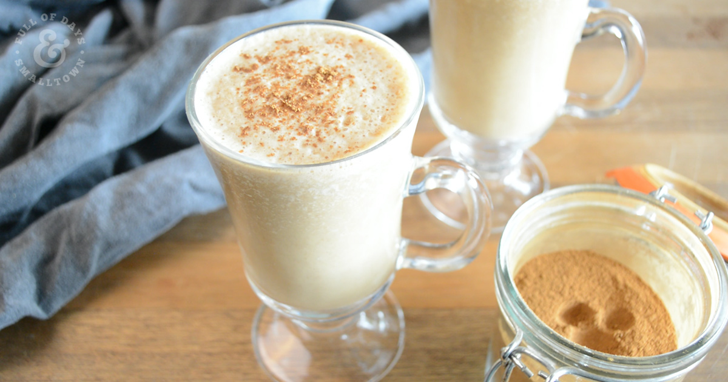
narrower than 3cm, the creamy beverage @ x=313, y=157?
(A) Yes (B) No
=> B
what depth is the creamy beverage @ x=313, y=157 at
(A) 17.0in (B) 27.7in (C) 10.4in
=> C
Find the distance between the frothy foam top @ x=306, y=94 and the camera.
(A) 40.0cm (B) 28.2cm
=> B
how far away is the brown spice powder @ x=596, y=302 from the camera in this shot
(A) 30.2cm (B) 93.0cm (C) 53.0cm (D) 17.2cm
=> A
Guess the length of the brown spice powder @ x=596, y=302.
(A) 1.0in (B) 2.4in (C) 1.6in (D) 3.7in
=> B
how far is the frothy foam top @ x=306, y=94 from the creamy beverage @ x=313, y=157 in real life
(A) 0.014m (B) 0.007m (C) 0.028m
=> C
